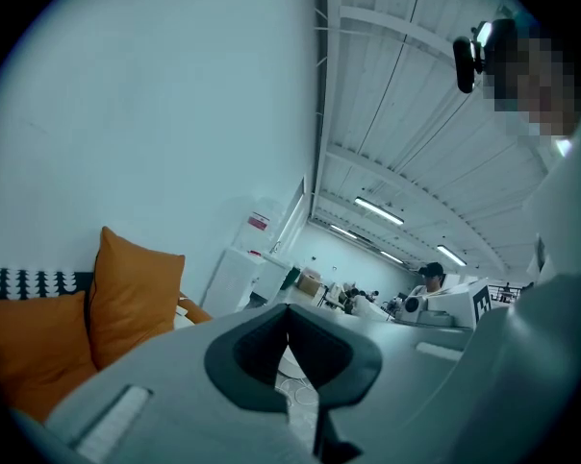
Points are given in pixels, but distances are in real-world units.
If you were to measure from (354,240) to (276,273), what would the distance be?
158.47 inches

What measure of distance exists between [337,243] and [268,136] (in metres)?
4.839

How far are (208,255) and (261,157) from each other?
85.3 cm

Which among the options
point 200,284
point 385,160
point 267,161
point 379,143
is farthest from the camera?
point 385,160

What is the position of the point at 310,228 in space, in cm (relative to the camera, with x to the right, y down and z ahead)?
(74.7, -14.7, 546.8)

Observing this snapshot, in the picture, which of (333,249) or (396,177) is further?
(333,249)

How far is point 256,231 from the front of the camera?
1134 millimetres

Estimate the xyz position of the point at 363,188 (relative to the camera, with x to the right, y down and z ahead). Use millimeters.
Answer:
(1638, -979, 3034)

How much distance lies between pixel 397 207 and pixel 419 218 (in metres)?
0.602

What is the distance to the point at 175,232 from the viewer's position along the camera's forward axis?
61.9 cm

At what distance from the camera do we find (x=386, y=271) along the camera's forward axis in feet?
15.939

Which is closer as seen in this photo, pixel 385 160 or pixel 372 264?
pixel 385 160

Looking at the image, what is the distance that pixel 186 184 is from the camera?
577 mm

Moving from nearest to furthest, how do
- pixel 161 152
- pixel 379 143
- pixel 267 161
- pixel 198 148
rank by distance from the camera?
pixel 161 152 < pixel 198 148 < pixel 267 161 < pixel 379 143

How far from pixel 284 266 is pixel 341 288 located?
5.457 feet

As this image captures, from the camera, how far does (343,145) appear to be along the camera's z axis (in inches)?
85.40

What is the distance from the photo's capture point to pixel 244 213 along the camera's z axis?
1231 millimetres

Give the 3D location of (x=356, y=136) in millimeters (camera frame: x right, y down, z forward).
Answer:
(995, -1433, 1866)

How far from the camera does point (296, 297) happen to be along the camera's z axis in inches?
140.41

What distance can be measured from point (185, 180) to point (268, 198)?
0.690 meters

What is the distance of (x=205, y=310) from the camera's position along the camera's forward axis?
1051mm

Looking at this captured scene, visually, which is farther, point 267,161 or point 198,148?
point 267,161

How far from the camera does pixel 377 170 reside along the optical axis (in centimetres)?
211.1
